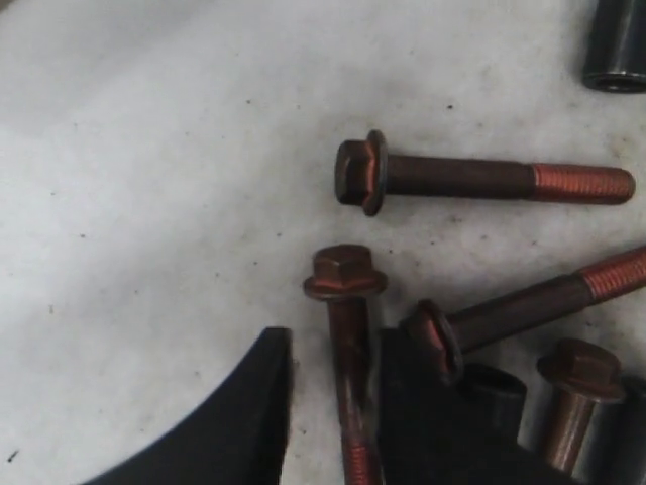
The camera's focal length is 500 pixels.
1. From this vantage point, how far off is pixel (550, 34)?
127 millimeters, roughly.
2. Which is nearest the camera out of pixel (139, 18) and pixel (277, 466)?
It looks like pixel (277, 466) is nearer.
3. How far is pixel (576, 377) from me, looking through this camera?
122 millimeters.
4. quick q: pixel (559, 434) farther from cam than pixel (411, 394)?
yes
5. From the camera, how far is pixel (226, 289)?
Around 129 millimeters.
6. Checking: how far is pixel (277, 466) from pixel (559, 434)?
approx 74 millimeters
